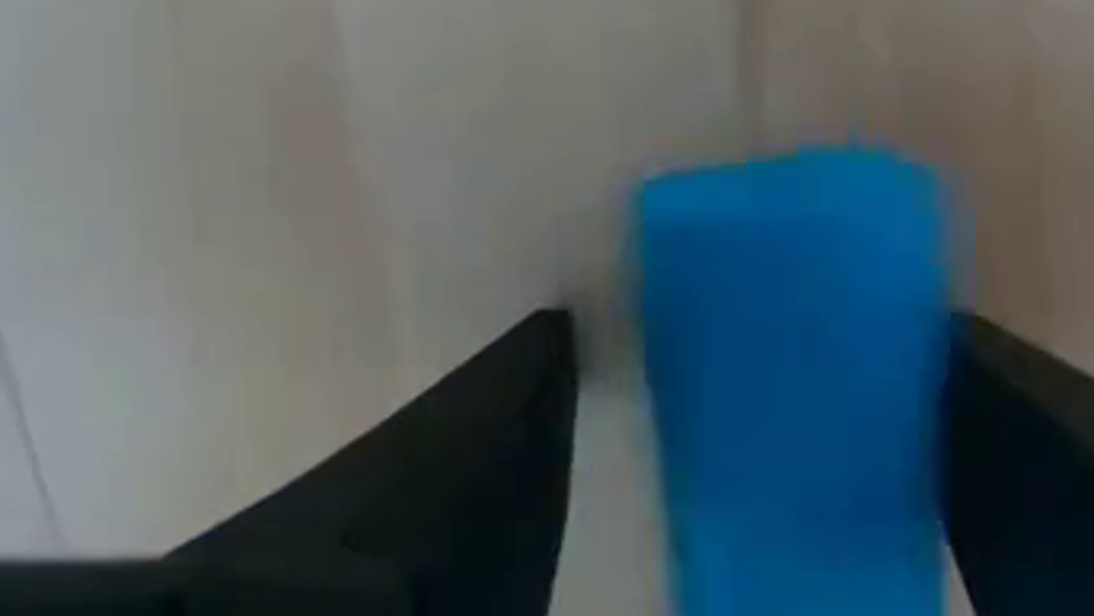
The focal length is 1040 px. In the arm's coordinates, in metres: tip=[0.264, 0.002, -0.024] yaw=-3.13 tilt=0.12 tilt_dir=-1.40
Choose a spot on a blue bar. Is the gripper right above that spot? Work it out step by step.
Blue bar: at (789, 352)
Spot straight below the gripper: (761, 360)
Error right in the image ~ 0.001 m
Error up in the image ~ 0.009 m
Image right, in the arm's axes = (cos(yaw), sin(yaw)) = (cos(-3.13), sin(-3.13)) = (-1.000, -0.012)
Image up, in the arm's axes = (-sin(yaw), cos(yaw)) = (0.012, -1.000)
Move = error right * image right + error up * image up = 0.001 * (-1.000, -0.012) + 0.009 * (0.012, -1.000) = (-0.001, -0.009) m
New position = tip + move = (0.264, 0.002) + (-0.001, -0.009) = (0.263, -0.007) m
Distance to move = sqrt((-0.001)**2 + (-0.009)**2) = 0.009 m
Lined up (within 0.02 m)? 0.009 < 0.02, so yes
